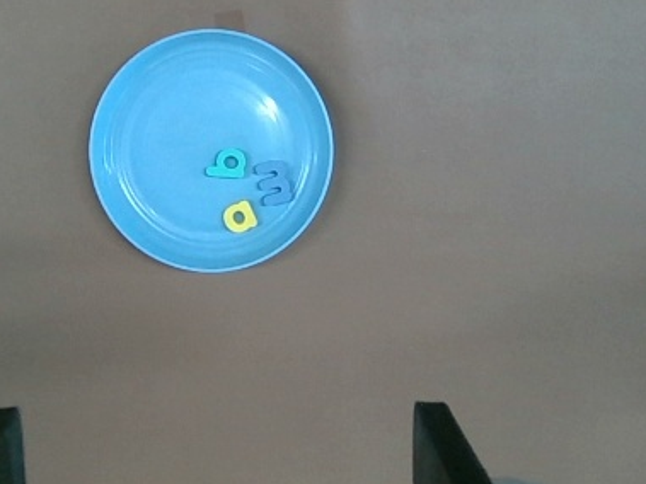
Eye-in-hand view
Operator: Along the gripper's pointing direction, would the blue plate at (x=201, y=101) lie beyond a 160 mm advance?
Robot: Yes.
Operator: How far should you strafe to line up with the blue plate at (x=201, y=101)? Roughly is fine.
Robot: 41 mm left.
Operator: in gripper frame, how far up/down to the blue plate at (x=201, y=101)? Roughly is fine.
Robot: 83 mm up.
